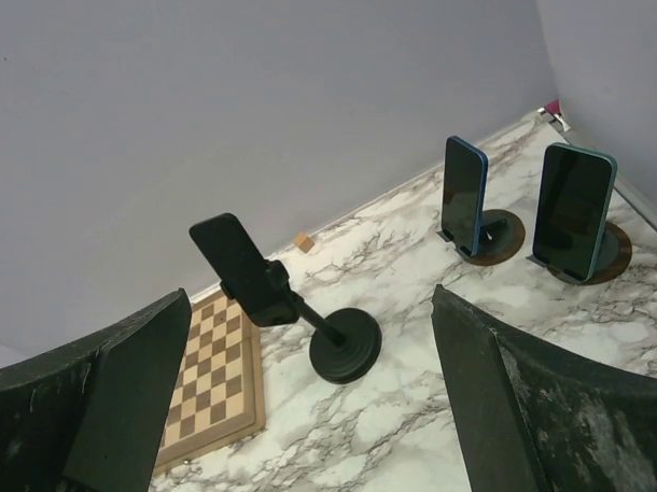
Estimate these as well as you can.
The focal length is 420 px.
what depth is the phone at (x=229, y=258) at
The phone at (x=229, y=258) lies at roughly 448 mm from the camera.
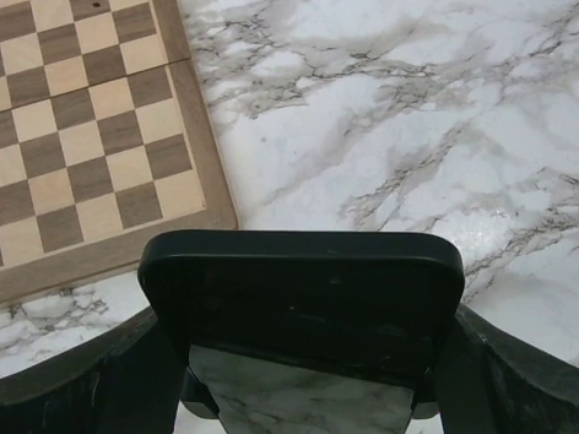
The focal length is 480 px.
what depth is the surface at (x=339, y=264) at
The surface at (x=339, y=264) lies at roughly 103 mm from the camera.
